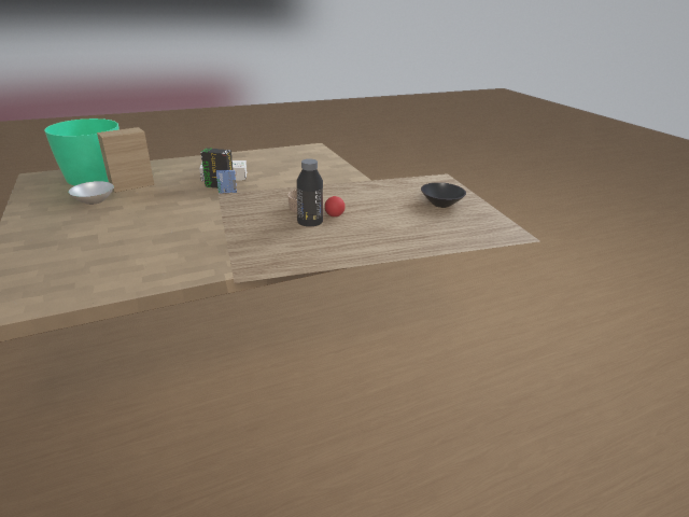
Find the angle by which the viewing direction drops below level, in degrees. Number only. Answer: 30
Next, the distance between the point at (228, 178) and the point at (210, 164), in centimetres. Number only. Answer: 5.8
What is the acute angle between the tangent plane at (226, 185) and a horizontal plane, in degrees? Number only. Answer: 90
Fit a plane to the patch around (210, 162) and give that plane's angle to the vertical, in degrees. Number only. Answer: 0
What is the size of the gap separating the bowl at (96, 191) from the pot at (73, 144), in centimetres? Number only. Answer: 4.4
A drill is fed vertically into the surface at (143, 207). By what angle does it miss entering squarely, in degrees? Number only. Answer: 0
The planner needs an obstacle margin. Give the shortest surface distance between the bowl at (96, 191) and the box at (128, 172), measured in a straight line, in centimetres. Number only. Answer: 1.0
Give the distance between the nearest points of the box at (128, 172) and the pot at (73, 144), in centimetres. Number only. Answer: 1.1
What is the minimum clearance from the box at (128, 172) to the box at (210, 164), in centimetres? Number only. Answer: 11.9
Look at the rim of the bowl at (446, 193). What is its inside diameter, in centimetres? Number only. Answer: 9.2
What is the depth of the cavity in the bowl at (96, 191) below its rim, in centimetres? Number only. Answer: 2.2
